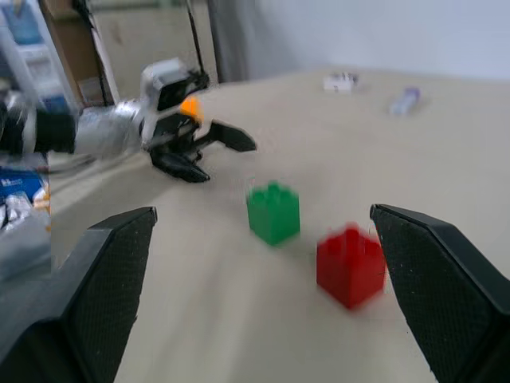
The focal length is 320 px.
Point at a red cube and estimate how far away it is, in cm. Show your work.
Location: (351, 263)
Endpoints: (330, 236), (371, 297)
Size in pixels = sqrt((371 - 330)^2 + (297 - 236)^2) = 73 px
Real size: about 4.4 cm
Distance = focal length * real size / size in pixels = 320 * 4.4 / 73 = 19.3 cm
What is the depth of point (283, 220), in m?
0.25
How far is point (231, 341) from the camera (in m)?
0.19
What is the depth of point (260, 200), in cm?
25.4
